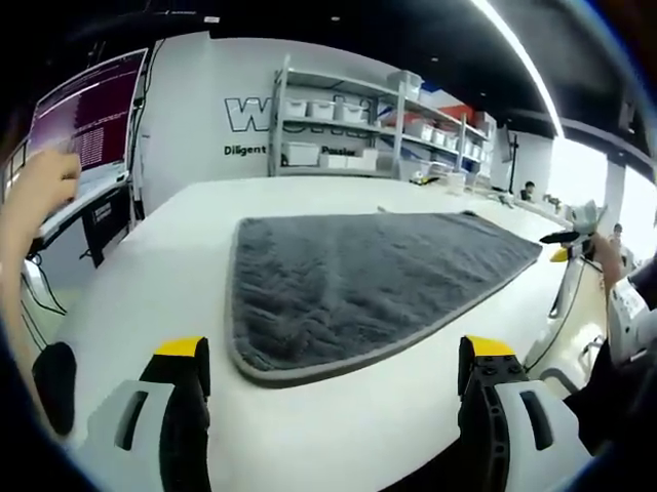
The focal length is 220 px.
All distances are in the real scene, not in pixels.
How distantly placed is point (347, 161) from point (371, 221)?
2.25 metres

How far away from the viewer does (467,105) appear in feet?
11.78

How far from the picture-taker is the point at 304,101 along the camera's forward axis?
202.2 centimetres

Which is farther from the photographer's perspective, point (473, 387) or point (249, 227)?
point (249, 227)

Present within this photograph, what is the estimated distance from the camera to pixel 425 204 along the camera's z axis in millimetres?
715

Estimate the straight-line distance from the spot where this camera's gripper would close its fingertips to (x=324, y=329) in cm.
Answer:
5.0

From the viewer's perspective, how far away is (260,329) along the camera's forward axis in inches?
6.27

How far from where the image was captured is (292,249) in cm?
30.3

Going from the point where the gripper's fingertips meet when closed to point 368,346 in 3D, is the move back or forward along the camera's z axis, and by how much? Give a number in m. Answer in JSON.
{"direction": "forward", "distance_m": 0.033}

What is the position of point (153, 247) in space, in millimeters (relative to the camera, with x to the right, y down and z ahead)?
(-305, 4, 277)

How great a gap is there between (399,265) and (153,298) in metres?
0.31

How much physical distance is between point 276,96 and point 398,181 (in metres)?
1.96

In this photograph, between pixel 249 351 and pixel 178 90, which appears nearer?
pixel 249 351

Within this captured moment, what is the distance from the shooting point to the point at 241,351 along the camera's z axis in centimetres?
13.5

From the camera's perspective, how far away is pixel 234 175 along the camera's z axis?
244.1 cm

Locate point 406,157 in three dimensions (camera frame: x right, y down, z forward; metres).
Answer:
(1.287, -1.540, 3.445)

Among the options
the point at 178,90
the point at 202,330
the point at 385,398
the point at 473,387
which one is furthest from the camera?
the point at 178,90

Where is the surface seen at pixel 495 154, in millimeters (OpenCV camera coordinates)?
(4290, -2397, 4161)

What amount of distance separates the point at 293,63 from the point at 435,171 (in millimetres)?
2385

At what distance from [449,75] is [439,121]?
1.00 metres

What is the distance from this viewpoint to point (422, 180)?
4.203ft

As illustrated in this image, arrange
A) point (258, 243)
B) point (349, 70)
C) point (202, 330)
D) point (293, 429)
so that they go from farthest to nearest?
point (349, 70)
point (258, 243)
point (202, 330)
point (293, 429)

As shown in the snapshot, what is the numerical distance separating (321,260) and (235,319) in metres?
0.14

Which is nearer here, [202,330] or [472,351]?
[472,351]

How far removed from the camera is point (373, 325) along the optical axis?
0.18 m

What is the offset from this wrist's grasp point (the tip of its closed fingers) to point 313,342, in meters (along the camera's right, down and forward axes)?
(-0.012, 0.025, 0.031)

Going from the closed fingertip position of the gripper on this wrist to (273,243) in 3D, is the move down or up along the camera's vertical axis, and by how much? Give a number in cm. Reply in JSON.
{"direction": "up", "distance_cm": 5.3}
